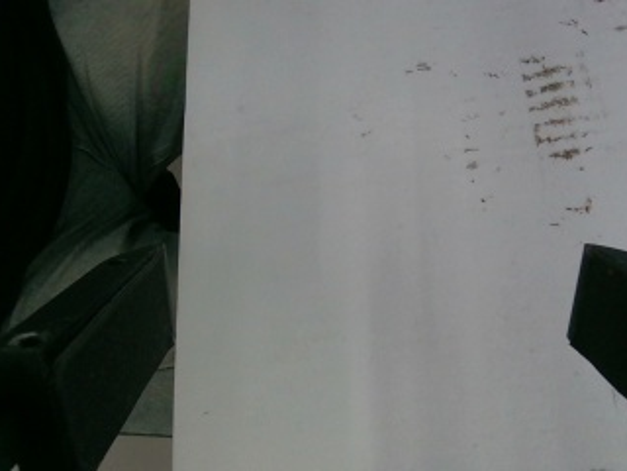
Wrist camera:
Between pixel [283, 59] and pixel [206, 348], what's the distance? Give it in cm.
19.4
Nearer to camera: pixel [100, 311], or pixel [569, 299]?
pixel [100, 311]
Depth estimate for pixel [600, 50], please. Give it in cm.
25.5
Which is further into the scene, pixel [283, 59] or pixel [206, 348]?
pixel [283, 59]
Compute the depth of pixel [490, 295] in camera coordinates. Give it in cm.
23.1
Give me the depth of pixel [369, 301]. Give it in cm.
24.1
Measure how far pixel [600, 50] and pixel [369, 301] are from each other. Give it in cm.
21.2
